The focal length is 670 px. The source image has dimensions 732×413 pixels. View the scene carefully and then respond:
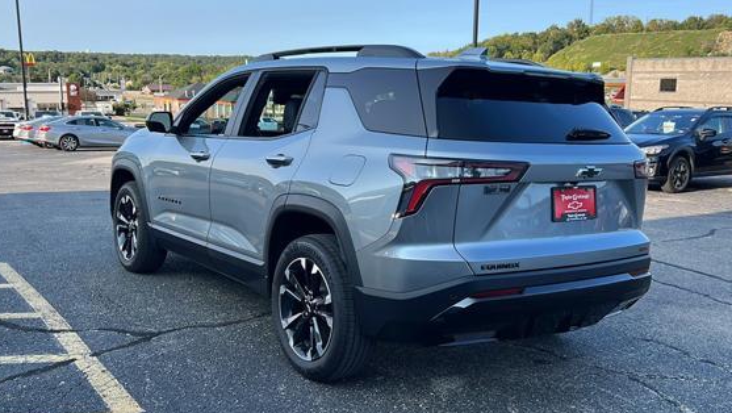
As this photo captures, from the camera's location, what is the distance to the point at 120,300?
204 inches

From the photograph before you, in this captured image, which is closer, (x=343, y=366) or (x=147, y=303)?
(x=343, y=366)

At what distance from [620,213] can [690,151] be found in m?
10.4

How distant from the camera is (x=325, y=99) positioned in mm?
3794

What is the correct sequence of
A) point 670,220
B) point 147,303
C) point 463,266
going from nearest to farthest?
point 463,266 → point 147,303 → point 670,220

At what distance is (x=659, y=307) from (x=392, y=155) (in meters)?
3.20

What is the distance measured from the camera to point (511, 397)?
3604 mm

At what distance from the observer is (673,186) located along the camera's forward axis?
12.7 m

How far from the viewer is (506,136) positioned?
328 cm

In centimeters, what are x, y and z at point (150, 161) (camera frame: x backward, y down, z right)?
(-547, -37, -176)

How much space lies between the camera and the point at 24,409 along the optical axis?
3317 millimetres

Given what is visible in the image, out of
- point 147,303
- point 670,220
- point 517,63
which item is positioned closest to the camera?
point 517,63

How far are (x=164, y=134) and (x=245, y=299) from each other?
4.83ft

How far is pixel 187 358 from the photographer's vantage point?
403 centimetres

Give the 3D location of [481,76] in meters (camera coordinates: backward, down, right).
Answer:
(-3.35, -0.64, 0.58)

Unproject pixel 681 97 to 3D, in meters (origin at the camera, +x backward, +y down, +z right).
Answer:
(-59.98, -9.65, 28.07)

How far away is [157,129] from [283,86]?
1.41m

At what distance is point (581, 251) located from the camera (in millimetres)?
3380

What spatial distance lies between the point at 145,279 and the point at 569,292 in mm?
3848

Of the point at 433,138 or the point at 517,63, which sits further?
the point at 517,63

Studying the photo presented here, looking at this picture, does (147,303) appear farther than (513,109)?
Yes

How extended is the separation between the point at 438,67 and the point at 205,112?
2.45 meters

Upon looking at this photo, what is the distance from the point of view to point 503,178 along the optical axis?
10.3 ft
